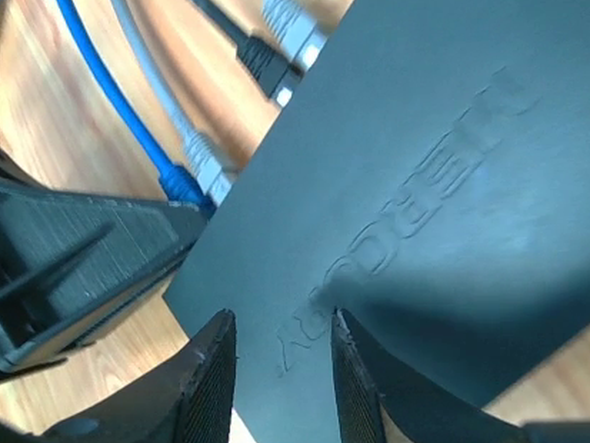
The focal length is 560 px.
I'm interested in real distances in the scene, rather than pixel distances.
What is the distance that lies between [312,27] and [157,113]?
0.097m

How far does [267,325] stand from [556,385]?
0.084 meters

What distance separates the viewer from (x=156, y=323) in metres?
0.248

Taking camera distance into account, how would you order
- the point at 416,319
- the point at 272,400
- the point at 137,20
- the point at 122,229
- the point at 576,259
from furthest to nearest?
the point at 137,20 → the point at 122,229 → the point at 272,400 → the point at 416,319 → the point at 576,259

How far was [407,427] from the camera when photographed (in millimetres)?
70

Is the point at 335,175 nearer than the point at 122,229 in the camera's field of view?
Yes

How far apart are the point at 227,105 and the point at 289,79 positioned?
46 mm

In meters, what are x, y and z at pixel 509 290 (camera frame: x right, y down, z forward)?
(0.050, 0.016, 0.128)

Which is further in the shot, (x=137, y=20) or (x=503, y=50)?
(x=137, y=20)

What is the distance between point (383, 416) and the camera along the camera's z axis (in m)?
0.078

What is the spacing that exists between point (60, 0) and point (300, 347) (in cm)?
17.8

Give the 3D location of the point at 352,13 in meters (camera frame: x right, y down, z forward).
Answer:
(0.015, -0.055, 0.149)

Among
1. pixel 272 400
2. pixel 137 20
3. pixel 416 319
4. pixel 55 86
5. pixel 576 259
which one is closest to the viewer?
pixel 576 259

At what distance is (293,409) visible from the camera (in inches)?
6.70

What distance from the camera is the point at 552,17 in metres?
0.119

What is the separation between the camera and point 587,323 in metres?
0.118

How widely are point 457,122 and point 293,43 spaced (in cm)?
6.2

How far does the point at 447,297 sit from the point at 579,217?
36 millimetres

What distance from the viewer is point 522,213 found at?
12.5cm

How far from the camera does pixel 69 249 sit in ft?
0.636

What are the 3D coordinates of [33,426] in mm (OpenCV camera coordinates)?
(-159, 125, 328)

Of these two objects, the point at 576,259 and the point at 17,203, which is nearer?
the point at 576,259

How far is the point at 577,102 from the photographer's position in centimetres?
11.7
